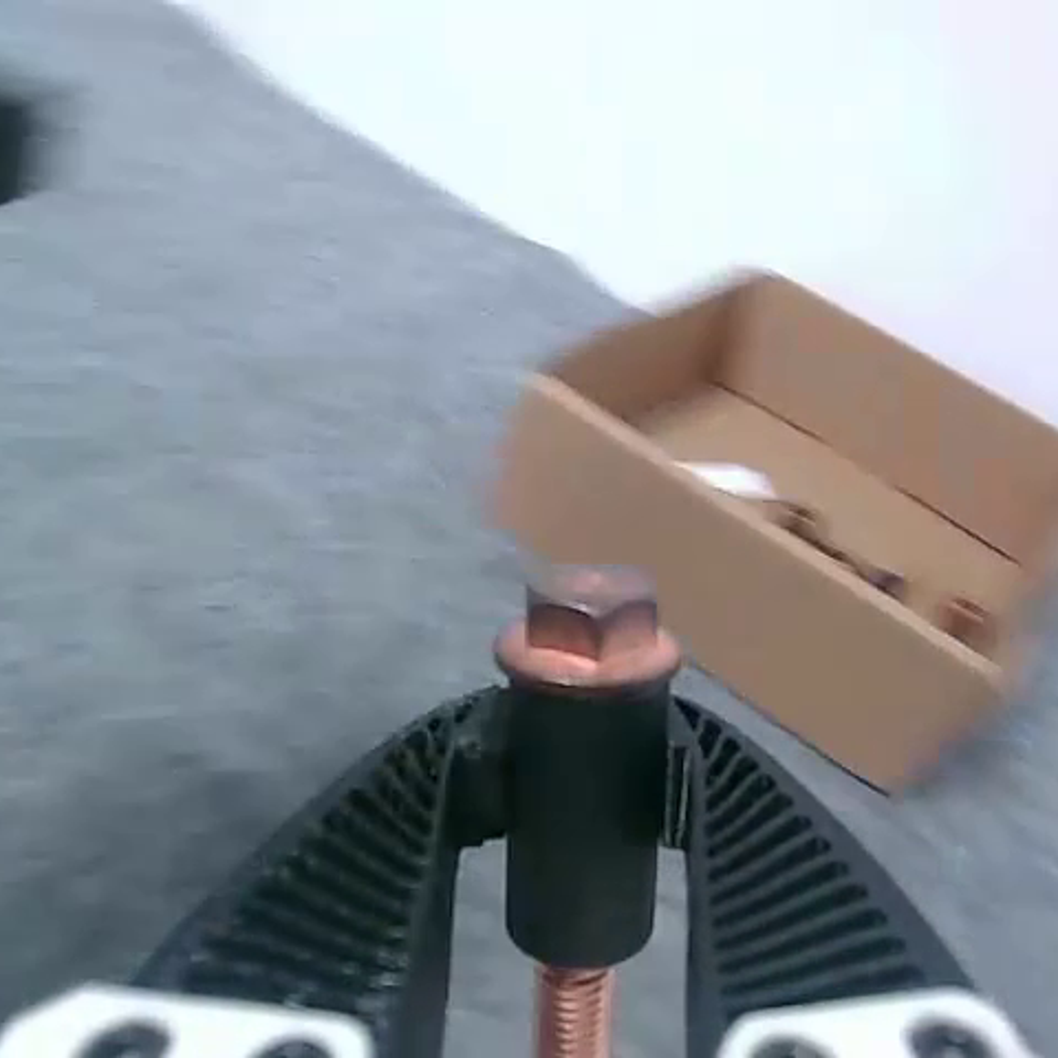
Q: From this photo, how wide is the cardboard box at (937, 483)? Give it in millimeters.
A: 192 mm
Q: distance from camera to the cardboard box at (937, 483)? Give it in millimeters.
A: 476 mm
